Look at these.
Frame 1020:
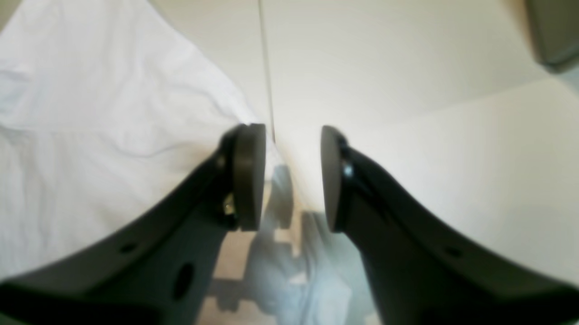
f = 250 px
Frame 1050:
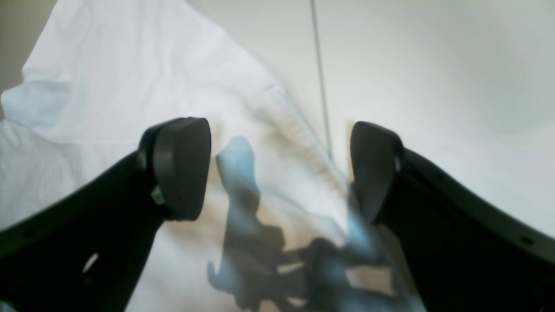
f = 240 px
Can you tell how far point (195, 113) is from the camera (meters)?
The camera is separated from point (195, 113) by 0.16 m.

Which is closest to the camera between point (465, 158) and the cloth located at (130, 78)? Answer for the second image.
Between point (465, 158) and the cloth located at (130, 78), the lens is nearest to point (465, 158).

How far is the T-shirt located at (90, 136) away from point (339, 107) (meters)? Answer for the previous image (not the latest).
Between the T-shirt located at (90, 136) and point (339, 107), the distance is 0.20 m.

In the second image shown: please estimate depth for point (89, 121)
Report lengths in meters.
Point (89, 121) appears at a camera distance of 0.20 m.

